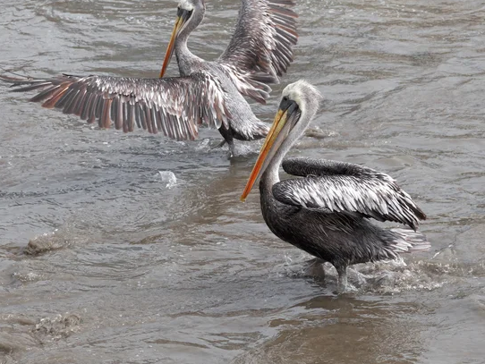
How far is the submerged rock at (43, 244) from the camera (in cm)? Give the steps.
Edge pixels: (23, 250), (66, 236)
Real size ≈ 26.1 cm
Size in the image = √((66 - 23)² + (250 - 236)²) = 45 px
Focal length ≈ 1820 px
Depth = focal length × real size / size in the image = 1820 × 26.1 / 45 = 1055.6 cm
